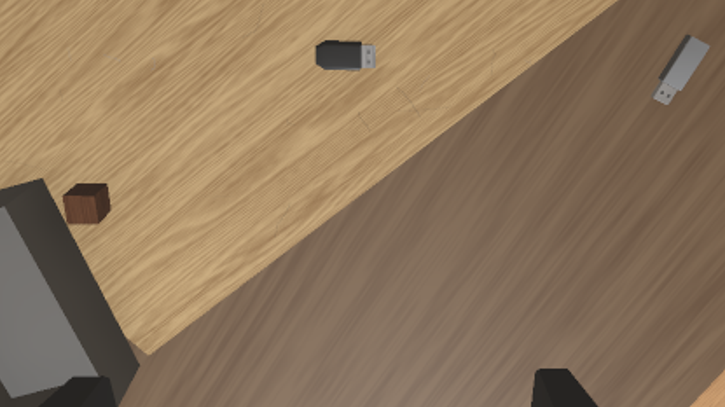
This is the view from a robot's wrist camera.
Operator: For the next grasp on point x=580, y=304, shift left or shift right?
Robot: Right.
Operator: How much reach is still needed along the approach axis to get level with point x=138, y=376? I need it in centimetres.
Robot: 28.0 cm.
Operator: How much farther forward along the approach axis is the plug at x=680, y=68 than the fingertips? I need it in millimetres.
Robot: 297 mm.
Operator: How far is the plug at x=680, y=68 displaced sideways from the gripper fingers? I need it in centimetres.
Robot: 19.8 cm right.
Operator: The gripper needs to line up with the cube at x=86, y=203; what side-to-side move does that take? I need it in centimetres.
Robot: 18.3 cm left.
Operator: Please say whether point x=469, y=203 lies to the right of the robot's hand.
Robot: Yes.
